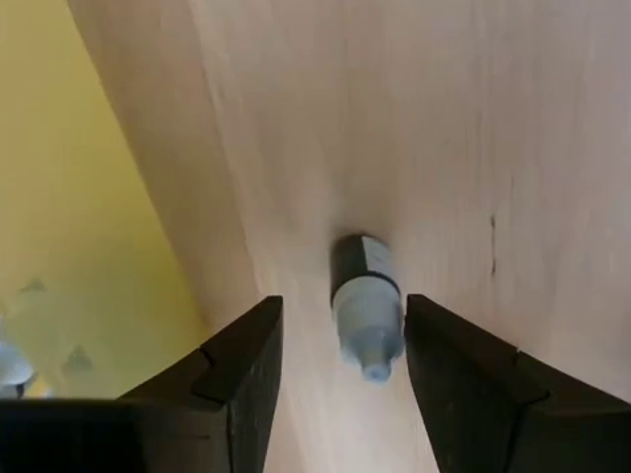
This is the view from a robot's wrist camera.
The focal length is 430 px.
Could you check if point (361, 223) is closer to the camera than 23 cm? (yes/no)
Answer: Yes
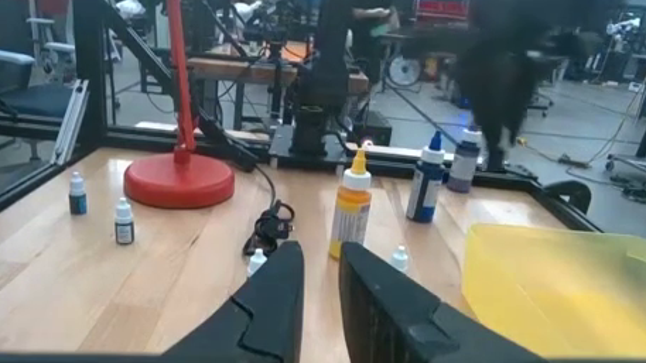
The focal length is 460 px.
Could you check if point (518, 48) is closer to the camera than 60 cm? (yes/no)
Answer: Yes
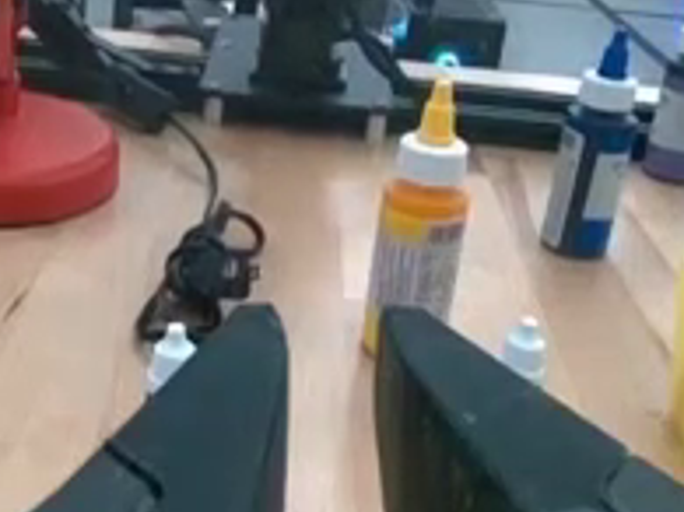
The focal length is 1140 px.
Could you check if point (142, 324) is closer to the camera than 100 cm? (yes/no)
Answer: Yes
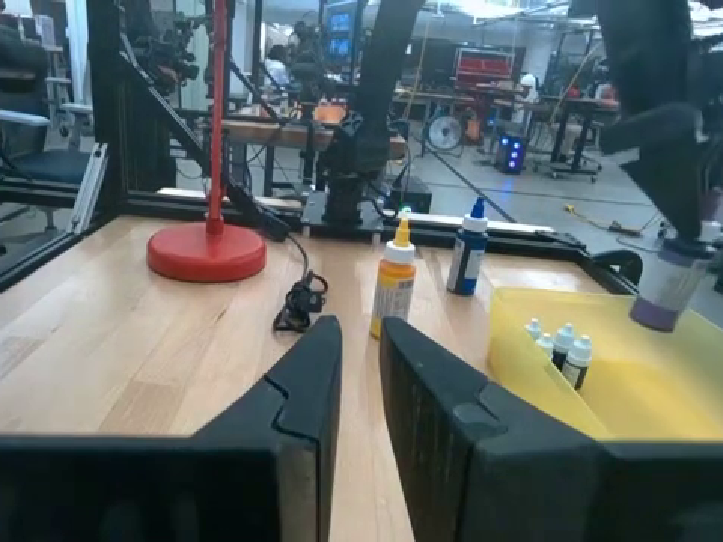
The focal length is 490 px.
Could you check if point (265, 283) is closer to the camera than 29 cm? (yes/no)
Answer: No
